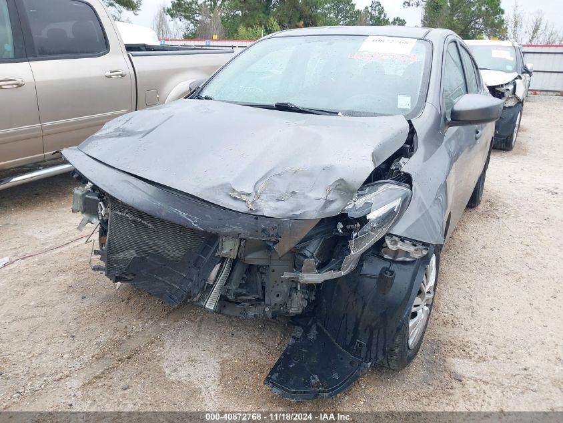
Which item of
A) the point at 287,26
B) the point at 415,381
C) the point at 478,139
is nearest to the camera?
the point at 415,381

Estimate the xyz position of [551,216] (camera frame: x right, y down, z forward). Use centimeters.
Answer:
(286, 5, 496)

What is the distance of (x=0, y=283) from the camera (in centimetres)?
325

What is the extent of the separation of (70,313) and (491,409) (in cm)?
247

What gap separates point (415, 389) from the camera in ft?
8.04

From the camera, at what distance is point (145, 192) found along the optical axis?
2147mm

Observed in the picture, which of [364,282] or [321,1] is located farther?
[321,1]

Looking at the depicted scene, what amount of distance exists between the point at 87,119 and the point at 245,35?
26.7 m

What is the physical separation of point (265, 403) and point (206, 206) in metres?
1.03

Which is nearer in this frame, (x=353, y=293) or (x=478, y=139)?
(x=353, y=293)

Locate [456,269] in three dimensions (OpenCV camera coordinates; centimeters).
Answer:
(140, 46, 375)

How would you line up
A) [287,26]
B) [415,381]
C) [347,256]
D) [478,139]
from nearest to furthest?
[347,256]
[415,381]
[478,139]
[287,26]

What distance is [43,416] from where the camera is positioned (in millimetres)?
2171

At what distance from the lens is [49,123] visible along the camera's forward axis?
4416mm

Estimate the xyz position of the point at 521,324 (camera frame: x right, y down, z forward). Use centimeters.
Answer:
(156, 73, 304)

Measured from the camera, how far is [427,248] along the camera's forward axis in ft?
7.51

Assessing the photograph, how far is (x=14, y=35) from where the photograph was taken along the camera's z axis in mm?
4201

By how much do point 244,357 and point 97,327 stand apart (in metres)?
0.93

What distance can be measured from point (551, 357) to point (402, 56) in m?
2.10

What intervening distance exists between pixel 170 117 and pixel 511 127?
6733 mm

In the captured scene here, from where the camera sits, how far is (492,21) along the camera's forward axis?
30896 millimetres

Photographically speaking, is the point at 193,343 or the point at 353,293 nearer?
the point at 353,293

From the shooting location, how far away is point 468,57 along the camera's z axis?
14.0 ft
